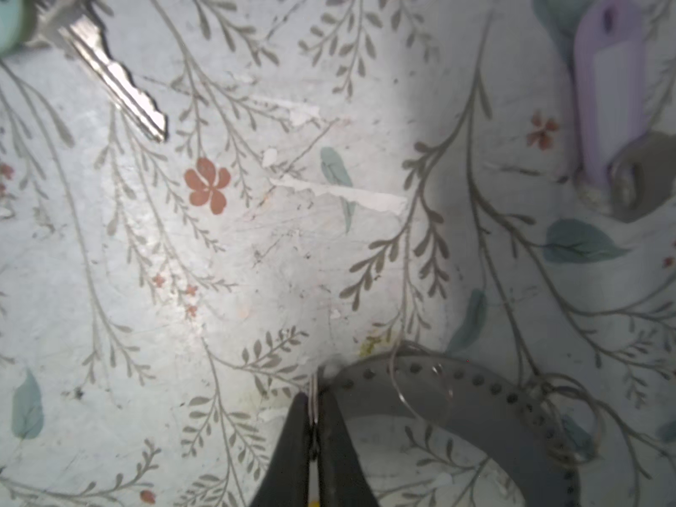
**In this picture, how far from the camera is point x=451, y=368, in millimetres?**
Point x=451, y=368 sits about 107 mm away.

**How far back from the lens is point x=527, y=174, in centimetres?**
9.4 cm.

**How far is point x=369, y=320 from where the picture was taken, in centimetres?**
9.8 cm or so.

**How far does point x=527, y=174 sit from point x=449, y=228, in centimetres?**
Around 2.9 cm, point to point.

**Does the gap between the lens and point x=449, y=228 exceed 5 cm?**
yes

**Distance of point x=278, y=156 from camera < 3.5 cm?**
no

